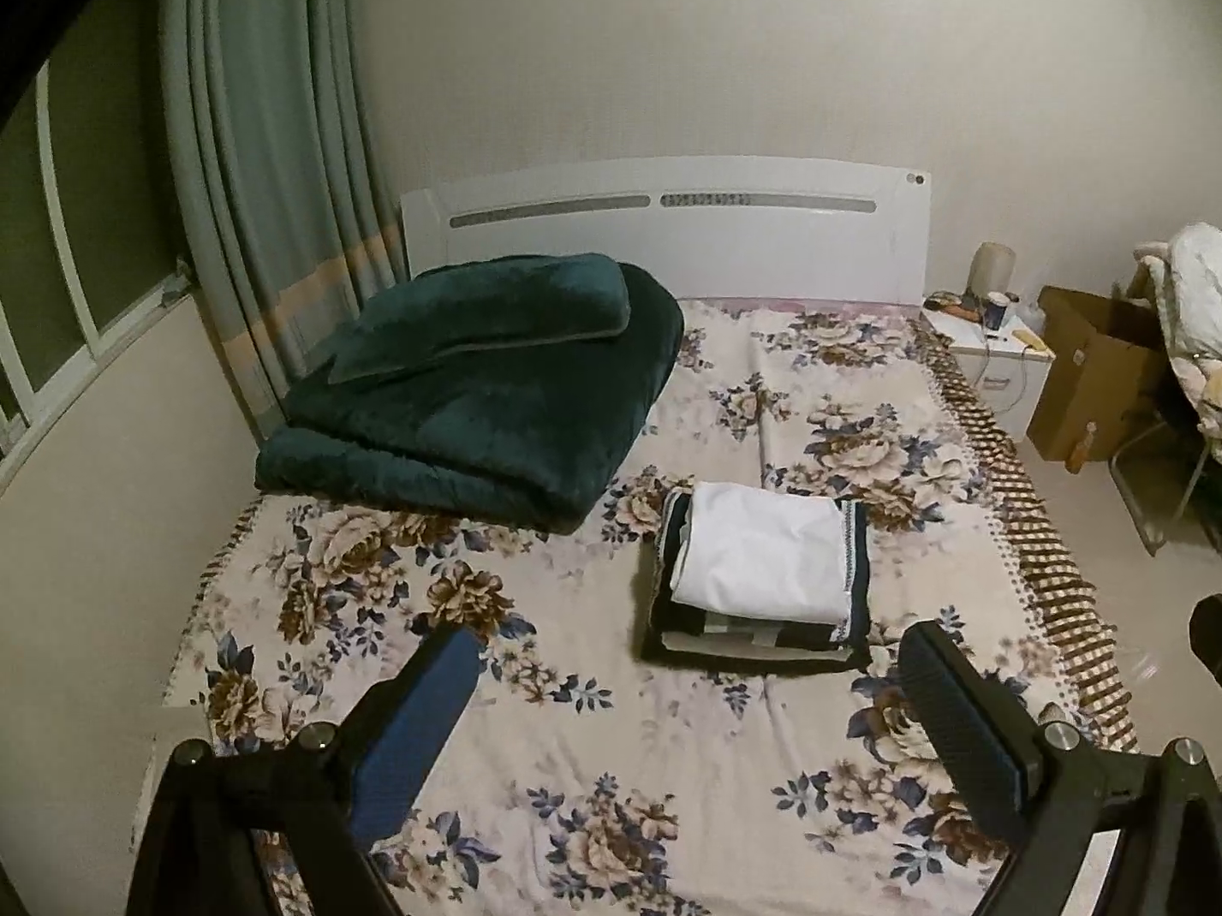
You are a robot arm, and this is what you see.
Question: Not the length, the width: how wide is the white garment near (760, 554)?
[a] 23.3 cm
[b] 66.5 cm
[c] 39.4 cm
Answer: [a]

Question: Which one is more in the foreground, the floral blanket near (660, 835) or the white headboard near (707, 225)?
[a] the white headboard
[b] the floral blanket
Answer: [b]

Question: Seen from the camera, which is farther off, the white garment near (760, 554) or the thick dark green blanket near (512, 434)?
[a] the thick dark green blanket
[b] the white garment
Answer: [a]

